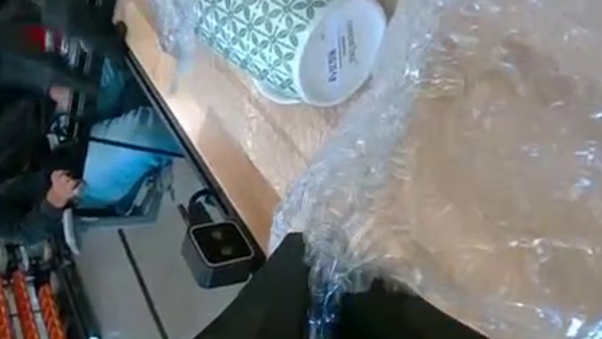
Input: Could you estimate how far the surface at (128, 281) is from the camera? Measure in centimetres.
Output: 268.9
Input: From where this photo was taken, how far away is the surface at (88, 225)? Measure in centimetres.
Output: 144.5
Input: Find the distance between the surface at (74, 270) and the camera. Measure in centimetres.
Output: 342.6
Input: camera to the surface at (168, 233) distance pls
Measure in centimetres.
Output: 231.9
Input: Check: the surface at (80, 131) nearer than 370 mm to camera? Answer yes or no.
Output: no
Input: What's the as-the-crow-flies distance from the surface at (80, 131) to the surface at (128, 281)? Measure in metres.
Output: 2.184
